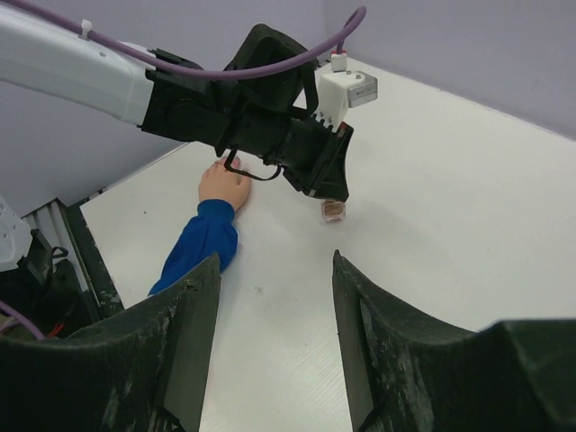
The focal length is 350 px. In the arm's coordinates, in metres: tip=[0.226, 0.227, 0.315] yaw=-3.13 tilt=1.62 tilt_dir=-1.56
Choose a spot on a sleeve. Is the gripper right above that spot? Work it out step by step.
Sleeve: pixel (209, 233)
Going straight down, the gripper lands at: (335, 429)
Error right in the image ≈ -0.150 m
Error up in the image ≈ 0.233 m
Image right, in the arm's axes = (cos(yaw), sin(yaw)) = (cos(-3.13), sin(-3.13)) = (-1.000, -0.012)
Image up, in the arm's axes = (-sin(yaw), cos(yaw)) = (0.012, -1.000)
Move = error right * image right + error up * image up = -0.150 * (-1.000, -0.012) + 0.233 * (0.012, -1.000) = (0.153, -0.231) m
Goal = tip + move = (0.226, 0.227) + (0.153, -0.231) = (0.379, -0.004) m
Distance to move = sqrt(0.153^2 + (-0.231)^2) = 0.277 m
Lined up (within 0.02 m)? 0.277 >= 0.02, so no
